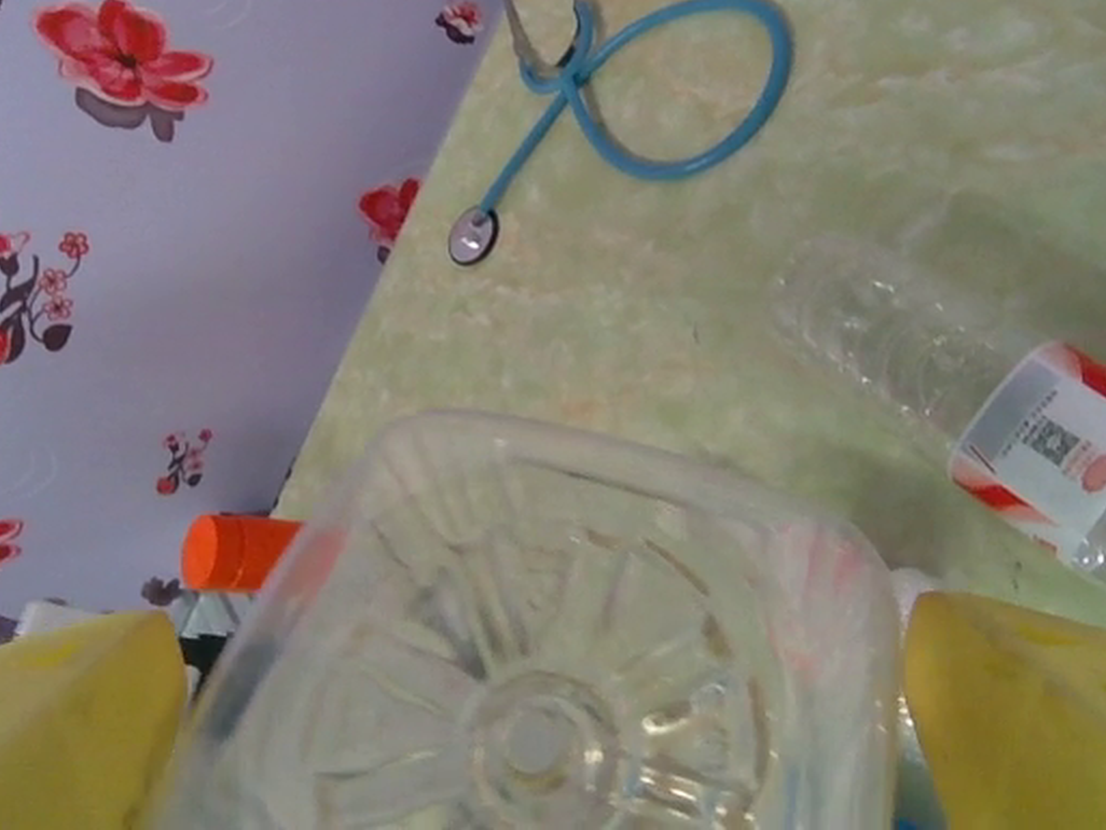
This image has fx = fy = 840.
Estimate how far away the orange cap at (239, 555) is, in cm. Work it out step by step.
Real span ≈ 5.1 cm
Endpoints: (238, 592), (242, 517)
Span in the image = √((242 - 238)² + (592 - 517)²) = 75 px
Depth = focal length × real span / span in the image = 840 × 5.1 / 75 = 57.1 cm
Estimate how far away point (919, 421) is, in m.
0.321
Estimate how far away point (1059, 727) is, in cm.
6.6
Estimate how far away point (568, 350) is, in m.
0.524
